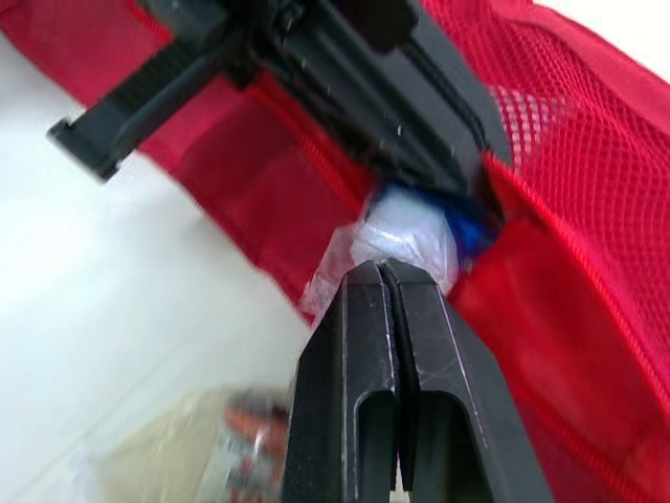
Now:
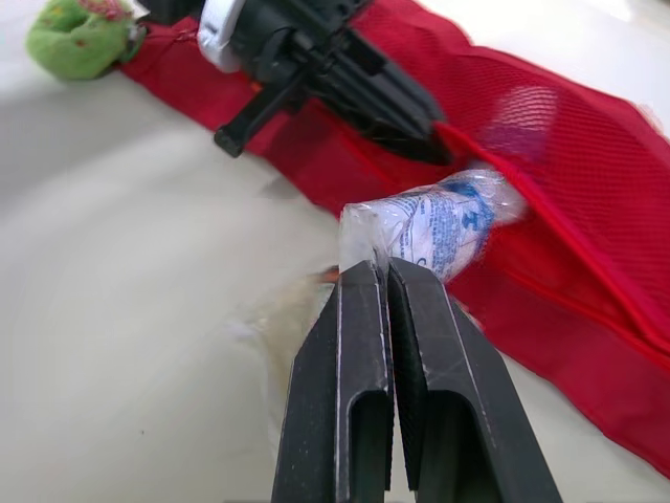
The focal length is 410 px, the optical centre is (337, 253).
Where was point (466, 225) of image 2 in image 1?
hidden
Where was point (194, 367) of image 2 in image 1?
out of view
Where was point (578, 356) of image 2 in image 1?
out of view
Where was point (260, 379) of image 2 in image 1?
out of view
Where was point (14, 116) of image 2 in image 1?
out of view
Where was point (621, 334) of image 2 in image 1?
out of view
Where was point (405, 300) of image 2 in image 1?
on the gripper
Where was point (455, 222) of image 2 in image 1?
hidden
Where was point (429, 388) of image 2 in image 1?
on the gripper
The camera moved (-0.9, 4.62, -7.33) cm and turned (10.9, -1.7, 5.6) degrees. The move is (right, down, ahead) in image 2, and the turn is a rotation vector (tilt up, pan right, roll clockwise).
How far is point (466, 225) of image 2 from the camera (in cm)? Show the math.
Match in image 1: hidden, so can't triangulate
Depth by eye ~ 14.2 cm
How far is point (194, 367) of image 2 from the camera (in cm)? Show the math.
Match in image 1: out of view, so can't triangulate
Depth by eye ~ 14.9 cm
